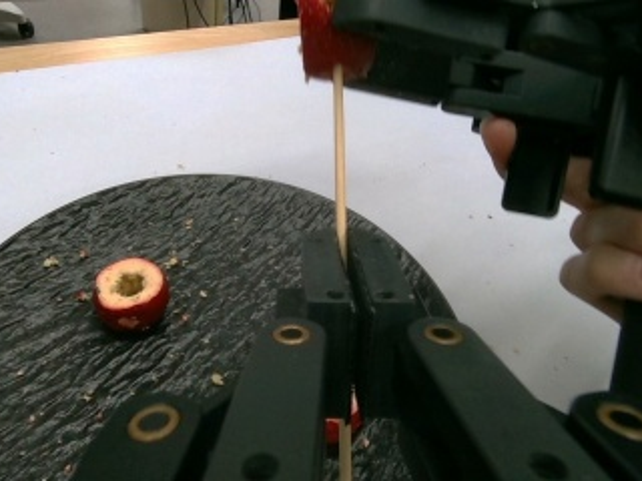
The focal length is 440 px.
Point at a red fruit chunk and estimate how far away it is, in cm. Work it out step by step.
Position in the image: (334, 47)
Edge pixels: (301, 42), (363, 37)
Size in pixels = √((363 − 301)² + (42 − 37)²) = 62 px
Real size ≈ 1.4 cm
Depth = focal length × real size ÷ size in pixels = 440 × 1.4 ÷ 62 = 9.9 cm
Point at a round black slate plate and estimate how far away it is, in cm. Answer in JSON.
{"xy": [21, 375], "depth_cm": 15.6}
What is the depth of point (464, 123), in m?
0.390
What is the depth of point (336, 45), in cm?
9.6
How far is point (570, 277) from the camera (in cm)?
13.7
